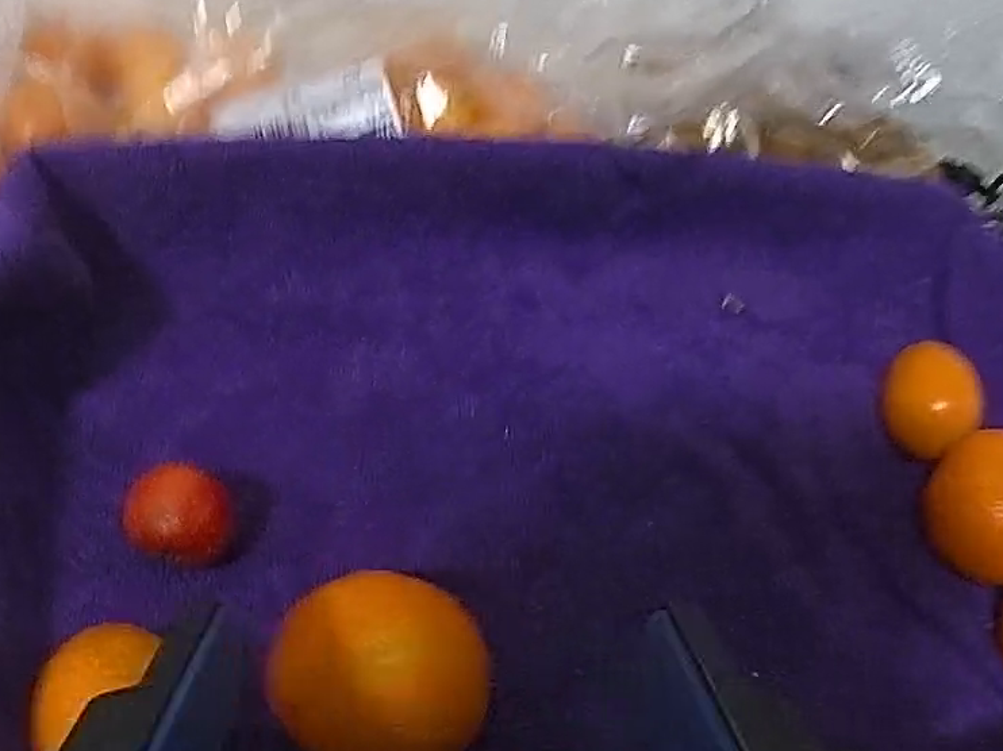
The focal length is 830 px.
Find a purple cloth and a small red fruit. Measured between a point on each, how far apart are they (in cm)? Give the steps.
Purple cloth: at (525, 332), depth ~ 23.3 cm
Small red fruit: at (180, 511), depth ~ 16.3 cm
Difference across the image ~ 8.7 cm
Depth difference = 23.3 - 16.3 = 7.0 cm
Straight-line distance = sqrt(difference across the image**2 + depth difference**2) = sqrt(8.7**2 + 7.0**2) = 11.2 cm
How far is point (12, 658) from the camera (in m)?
0.143
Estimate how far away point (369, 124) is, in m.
0.243
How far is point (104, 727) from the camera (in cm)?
8.2
